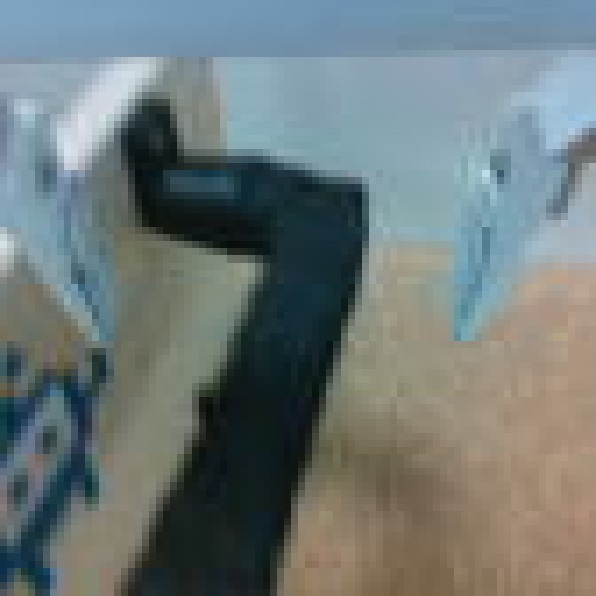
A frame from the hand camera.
(1) How far does the point at (x=493, y=60) lie from the point of view of this shot? A rough figure will do. Reply in plain English.
Solution: The point at (x=493, y=60) is at a depth of 43 cm.
(2) Compute the norm of the vector from the point at (x=493, y=60) to the point at (x=422, y=564). A rough figure will do. Reply in plain English.
Solution: Going straight from the point at (x=493, y=60) to the point at (x=422, y=564) covers 28 cm.
(3) Which is the more faraway one, the point at (x=514, y=464) or the point at (x=17, y=521)? Reply in plain English.
Solution: Ranking the point at (x=514, y=464) and the point at (x=17, y=521) by depth, the farther comes out as the point at (x=514, y=464).
(4) From where this photo was taken, how far away is the point at (x=556, y=379)? A rough figure will do. Reply in plain English.
Solution: Measured from the camera, the point at (x=556, y=379) is 43 cm away.
(5) Which has the larger distance to the camera, the point at (x=287, y=464) or the point at (x=422, y=564)? Reply in plain English.
Solution: As for the point at (x=287, y=464) and the point at (x=422, y=564), the farther away is the point at (x=422, y=564).
(6) The point at (x=308, y=386): less than 10 cm from camera? Yes or no?
Solution: no
